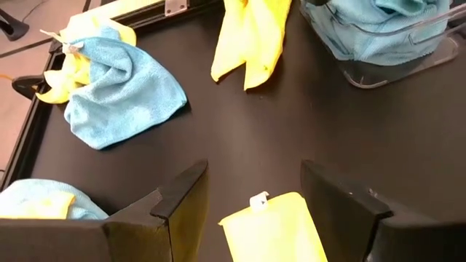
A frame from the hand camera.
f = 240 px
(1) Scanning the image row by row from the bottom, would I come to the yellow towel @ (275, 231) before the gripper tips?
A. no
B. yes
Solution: B
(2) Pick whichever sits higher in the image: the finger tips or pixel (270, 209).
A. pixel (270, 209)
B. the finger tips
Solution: B
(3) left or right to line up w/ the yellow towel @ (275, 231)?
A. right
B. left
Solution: A
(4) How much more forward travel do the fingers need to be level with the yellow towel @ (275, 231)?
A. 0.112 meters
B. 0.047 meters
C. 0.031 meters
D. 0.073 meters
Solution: A
